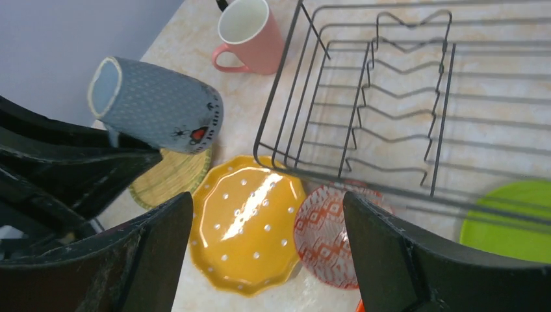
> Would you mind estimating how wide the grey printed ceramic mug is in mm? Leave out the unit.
58
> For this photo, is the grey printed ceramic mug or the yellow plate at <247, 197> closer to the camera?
grey printed ceramic mug
